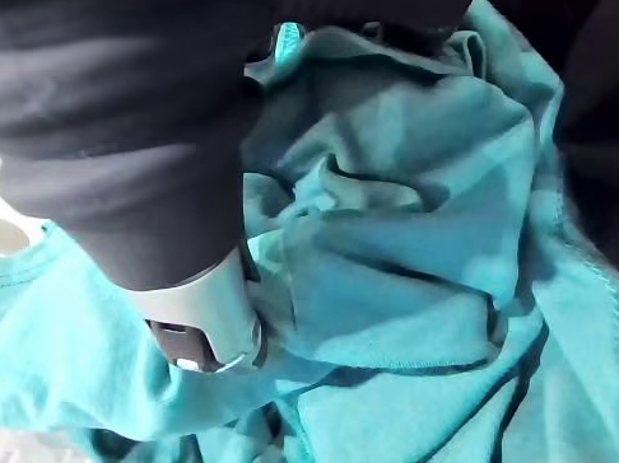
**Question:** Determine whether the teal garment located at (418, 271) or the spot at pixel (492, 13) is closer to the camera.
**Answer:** the teal garment located at (418, 271)

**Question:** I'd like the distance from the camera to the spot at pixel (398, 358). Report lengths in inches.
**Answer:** Estimated at 4 inches.

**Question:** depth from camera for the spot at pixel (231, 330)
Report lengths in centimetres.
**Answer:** About 8 centimetres.

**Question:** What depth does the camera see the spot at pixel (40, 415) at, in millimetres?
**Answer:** Around 110 millimetres.

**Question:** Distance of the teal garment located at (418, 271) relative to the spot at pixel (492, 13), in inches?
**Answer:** Roughly 4 inches in a straight line.

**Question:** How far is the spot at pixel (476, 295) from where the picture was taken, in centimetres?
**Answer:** 12 centimetres or so.

